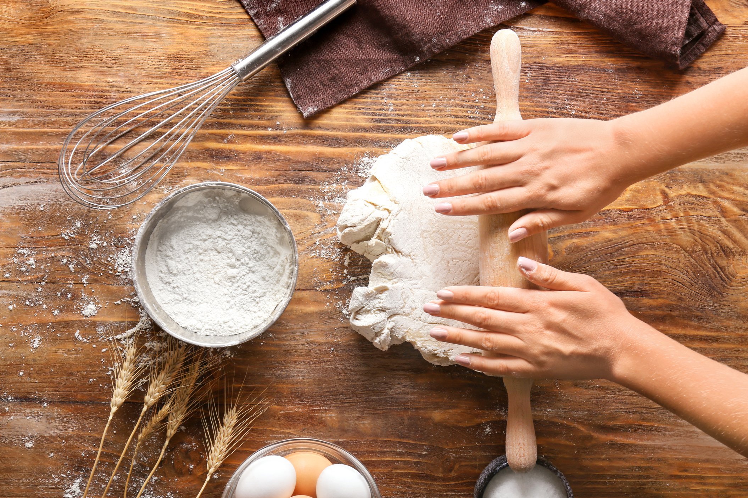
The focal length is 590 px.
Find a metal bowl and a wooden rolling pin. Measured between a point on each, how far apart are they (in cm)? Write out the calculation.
Metal bowl: pixel (146, 289), depth ≈ 53.1 cm
Wooden rolling pin: pixel (508, 250), depth ≈ 48.3 cm
Offset across the image ≈ 31.8 cm
Depth offset = 53.1 - 48.3 = 4.8 cm
Straight-line distance = sqrt(offset across the image^2 + depth offset^2) = sqrt(31.8^2 + 4.8^2) = 32.2 cm
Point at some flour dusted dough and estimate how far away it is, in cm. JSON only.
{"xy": [407, 249], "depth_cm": 52.7}
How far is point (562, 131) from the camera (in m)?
0.476
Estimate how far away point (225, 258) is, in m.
0.548
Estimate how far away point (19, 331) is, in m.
0.558
